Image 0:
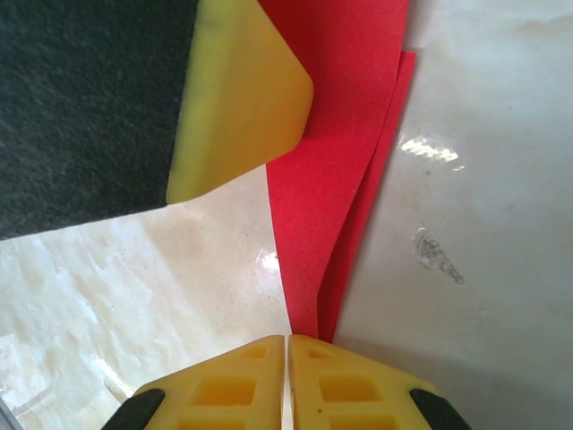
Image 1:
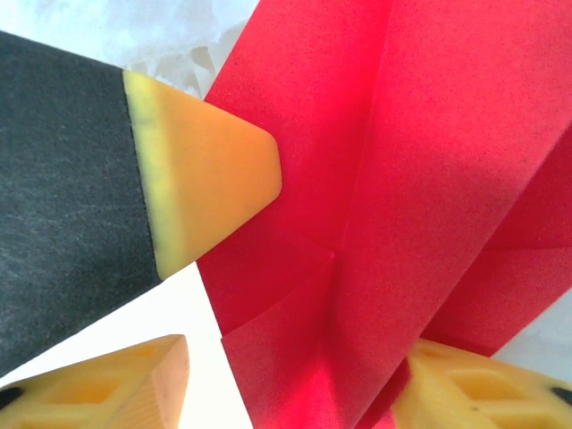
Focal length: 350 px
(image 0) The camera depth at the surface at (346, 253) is 3.3 inches.
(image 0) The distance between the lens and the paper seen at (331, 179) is 3.3 inches.
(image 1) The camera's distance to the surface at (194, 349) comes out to 5.7 inches.
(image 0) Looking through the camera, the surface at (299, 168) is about 3.4 inches away.
